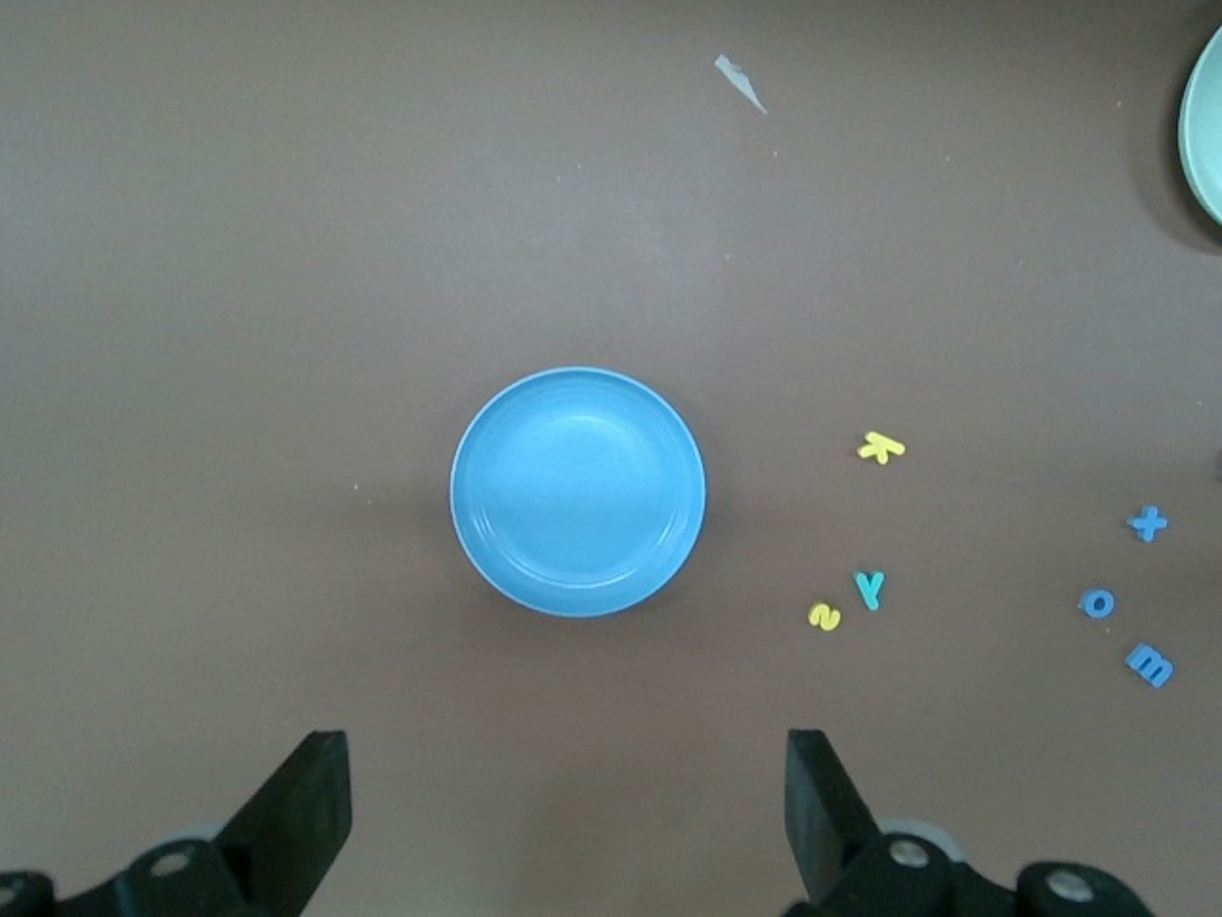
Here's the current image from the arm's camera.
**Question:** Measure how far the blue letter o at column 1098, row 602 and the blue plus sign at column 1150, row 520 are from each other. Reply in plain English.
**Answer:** I'd say 3.2 in.

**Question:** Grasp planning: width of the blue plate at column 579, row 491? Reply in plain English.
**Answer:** Best guess: 7.7 in.

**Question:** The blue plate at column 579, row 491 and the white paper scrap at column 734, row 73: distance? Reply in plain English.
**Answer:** Close to 13.4 in.

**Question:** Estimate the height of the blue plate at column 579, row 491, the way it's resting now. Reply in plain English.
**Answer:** It stands 0.8 in high.

